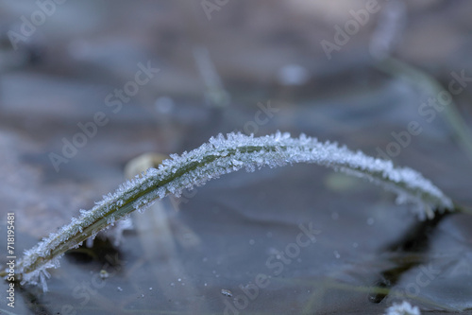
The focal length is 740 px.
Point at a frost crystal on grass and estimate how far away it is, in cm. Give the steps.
Position in the image: (227, 163)
Edge pixels: (26, 253), (419, 174)
Apparent span = √((419 − 26)² + (253 − 174)²) = 401 px
Actual span ≈ 7.0 cm
Distance = focal length × actual span / apparent span = 740 × 7.0 / 401 = 12.9 cm
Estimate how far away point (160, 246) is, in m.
0.15
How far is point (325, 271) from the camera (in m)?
0.14
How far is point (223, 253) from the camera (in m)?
0.14
